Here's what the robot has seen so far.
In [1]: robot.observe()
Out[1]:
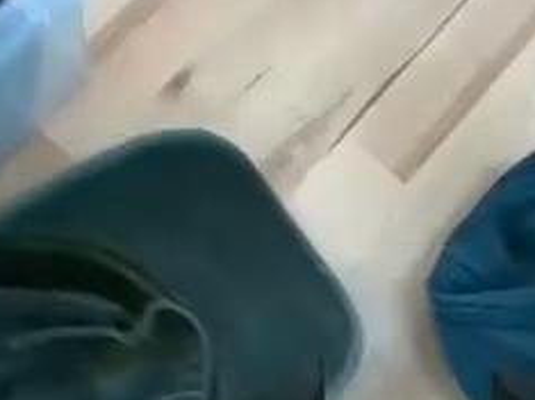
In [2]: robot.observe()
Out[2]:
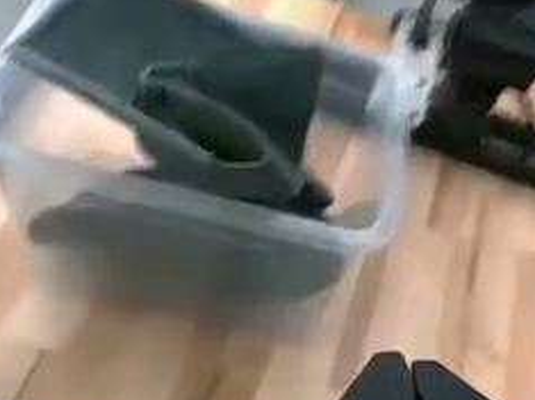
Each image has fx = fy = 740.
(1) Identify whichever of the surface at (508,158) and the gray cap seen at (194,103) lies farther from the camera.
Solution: The surface at (508,158)
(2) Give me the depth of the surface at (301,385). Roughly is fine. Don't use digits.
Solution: Twenty inches
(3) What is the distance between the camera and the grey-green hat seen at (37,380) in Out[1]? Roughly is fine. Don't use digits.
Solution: Fourteen inches
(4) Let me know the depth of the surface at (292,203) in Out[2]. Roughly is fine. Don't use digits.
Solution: Nineteen inches
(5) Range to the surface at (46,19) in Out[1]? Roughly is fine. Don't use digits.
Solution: Ten inches
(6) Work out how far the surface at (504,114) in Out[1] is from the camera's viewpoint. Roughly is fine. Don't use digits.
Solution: Seventeen inches
